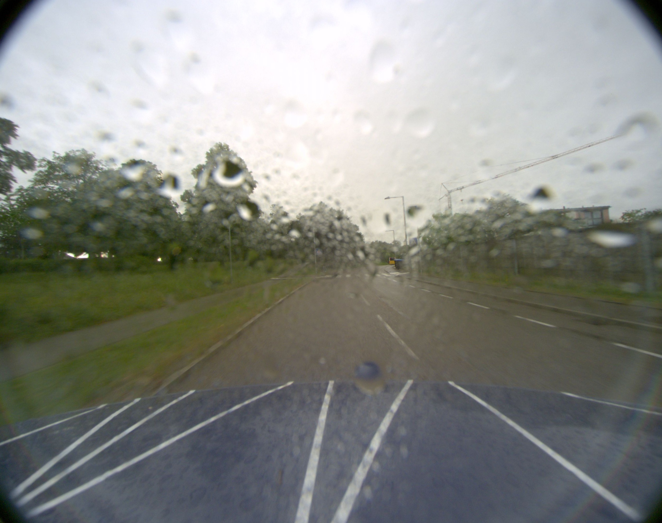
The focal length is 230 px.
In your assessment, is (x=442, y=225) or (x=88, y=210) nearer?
(x=88, y=210)

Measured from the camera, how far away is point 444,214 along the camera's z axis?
2767 cm

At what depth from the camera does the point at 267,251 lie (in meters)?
47.9

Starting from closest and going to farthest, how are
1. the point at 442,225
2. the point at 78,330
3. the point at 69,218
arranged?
the point at 78,330
the point at 69,218
the point at 442,225

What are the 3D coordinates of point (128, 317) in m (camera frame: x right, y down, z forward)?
(-6.67, 1.74, 7.62)

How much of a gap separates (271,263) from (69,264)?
21907 mm

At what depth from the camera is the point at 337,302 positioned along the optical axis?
9.70m

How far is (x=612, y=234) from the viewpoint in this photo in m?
7.95

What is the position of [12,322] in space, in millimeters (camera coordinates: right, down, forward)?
(-7116, 1309, 5175)

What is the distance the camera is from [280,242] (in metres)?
54.6

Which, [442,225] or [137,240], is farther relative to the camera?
[442,225]

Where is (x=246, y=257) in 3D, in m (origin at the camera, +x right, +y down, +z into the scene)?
(-17.06, -1.27, 46.43)

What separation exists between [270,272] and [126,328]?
2192cm

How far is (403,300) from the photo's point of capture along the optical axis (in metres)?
9.61

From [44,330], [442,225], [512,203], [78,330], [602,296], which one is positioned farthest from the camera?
[442,225]

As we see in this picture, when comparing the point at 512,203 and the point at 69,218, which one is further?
the point at 69,218

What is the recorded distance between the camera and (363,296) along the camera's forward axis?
11.1 m

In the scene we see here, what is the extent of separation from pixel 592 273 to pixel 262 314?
12.0 metres

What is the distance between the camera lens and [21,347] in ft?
16.1

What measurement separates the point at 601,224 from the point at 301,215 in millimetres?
42330

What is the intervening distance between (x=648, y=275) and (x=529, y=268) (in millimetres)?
4244

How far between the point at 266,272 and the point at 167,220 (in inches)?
832

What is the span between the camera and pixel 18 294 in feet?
25.0
